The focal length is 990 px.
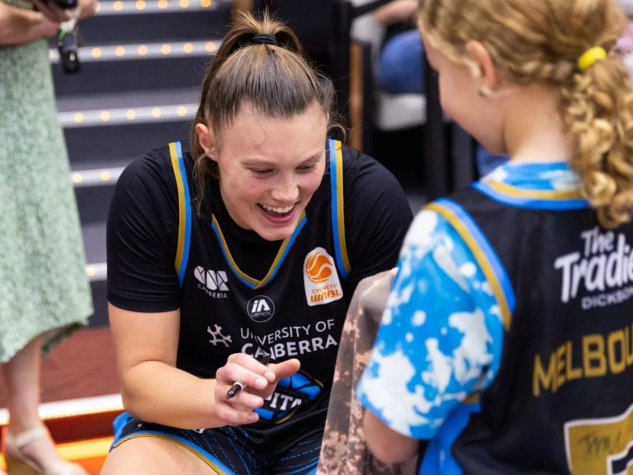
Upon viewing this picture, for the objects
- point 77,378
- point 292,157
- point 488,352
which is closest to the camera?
point 488,352

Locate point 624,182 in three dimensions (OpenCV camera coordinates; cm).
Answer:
(32, -6, 103)

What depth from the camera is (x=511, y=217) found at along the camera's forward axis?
3.35ft

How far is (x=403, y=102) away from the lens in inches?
157

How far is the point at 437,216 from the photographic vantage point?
3.38 feet

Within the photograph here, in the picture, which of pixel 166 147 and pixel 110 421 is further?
pixel 110 421

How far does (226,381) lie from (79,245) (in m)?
1.17

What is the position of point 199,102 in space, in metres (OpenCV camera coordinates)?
(-0.19, -0.22, 1.64)

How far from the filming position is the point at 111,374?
125 inches

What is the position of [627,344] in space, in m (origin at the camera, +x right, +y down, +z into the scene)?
(0.35, 0.12, 1.12)

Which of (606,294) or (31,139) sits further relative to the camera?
(31,139)

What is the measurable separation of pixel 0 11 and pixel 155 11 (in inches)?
115

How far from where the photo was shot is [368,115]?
3720 millimetres

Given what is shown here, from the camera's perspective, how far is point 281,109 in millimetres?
1480

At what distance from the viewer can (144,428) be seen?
1.66 metres

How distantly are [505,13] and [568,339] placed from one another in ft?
1.17

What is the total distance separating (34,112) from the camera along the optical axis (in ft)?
7.33

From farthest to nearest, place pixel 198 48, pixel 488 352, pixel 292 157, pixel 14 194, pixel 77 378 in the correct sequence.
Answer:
pixel 198 48
pixel 77 378
pixel 14 194
pixel 292 157
pixel 488 352

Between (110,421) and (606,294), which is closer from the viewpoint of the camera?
(606,294)

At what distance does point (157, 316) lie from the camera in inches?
63.8

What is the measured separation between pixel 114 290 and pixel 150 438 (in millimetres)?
249

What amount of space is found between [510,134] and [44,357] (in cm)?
261

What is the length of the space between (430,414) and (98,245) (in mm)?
3079
